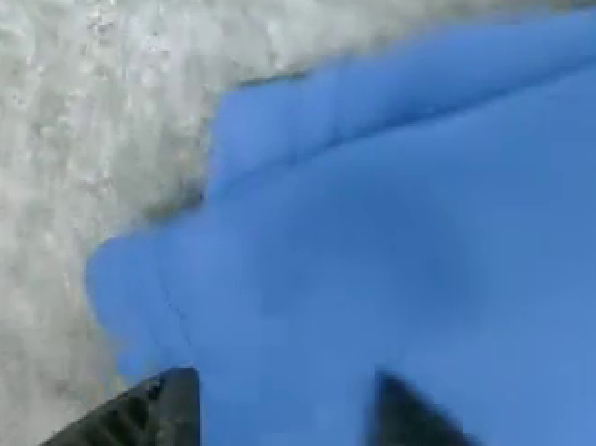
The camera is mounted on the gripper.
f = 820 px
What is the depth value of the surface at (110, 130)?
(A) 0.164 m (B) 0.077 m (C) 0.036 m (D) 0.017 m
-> A
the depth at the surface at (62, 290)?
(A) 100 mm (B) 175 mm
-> B
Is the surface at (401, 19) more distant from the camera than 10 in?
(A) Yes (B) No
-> B
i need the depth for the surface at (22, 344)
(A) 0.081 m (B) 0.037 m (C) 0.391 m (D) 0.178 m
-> D
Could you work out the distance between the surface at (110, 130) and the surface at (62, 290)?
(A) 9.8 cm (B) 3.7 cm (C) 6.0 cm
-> B
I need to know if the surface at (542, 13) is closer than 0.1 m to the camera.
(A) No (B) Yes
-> A
